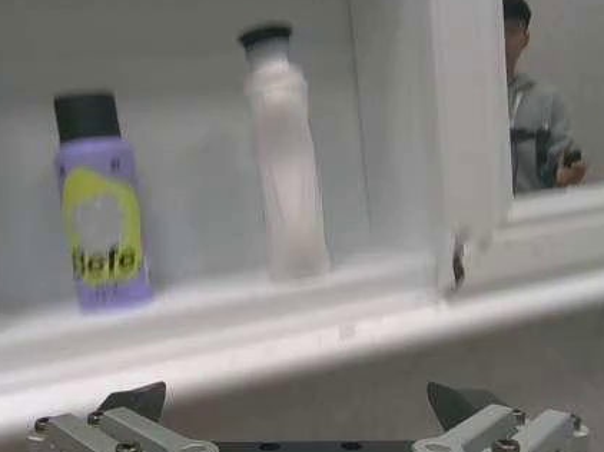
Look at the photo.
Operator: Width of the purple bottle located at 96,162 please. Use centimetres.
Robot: 4.1 centimetres wide.
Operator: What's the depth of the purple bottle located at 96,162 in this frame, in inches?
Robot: It's about 11.9 inches away.
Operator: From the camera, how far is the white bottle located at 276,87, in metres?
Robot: Estimated at 0.318 metres.
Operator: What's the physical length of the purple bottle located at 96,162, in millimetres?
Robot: Approximately 117 millimetres.
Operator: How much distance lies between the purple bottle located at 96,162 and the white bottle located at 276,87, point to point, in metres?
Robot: About 0.108 metres, straight-line.
